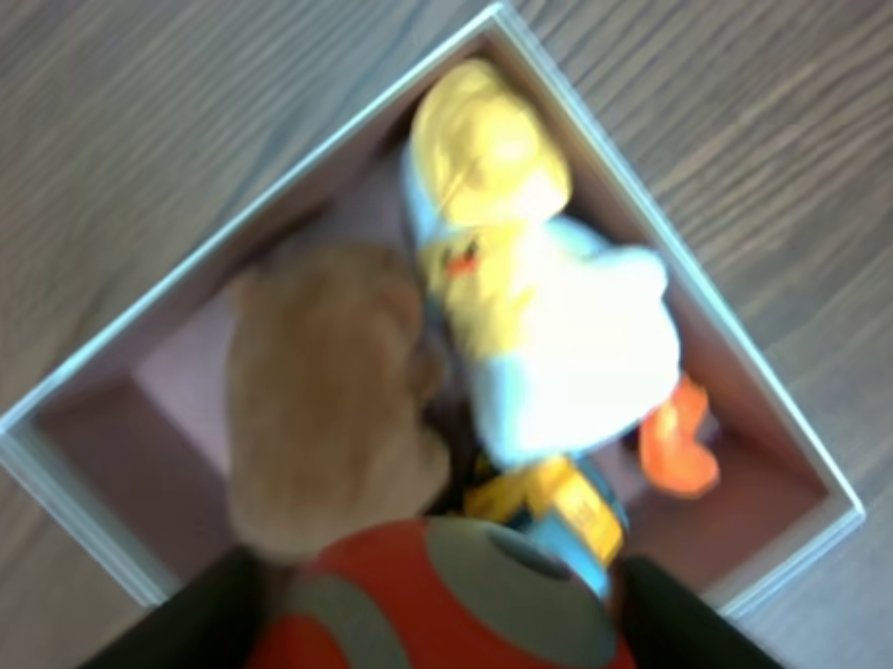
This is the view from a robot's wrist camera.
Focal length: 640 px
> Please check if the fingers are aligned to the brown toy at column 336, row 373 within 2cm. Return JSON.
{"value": false}
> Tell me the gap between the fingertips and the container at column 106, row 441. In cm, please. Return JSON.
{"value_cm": 18.6}
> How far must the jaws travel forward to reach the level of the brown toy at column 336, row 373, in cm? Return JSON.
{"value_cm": 10.9}
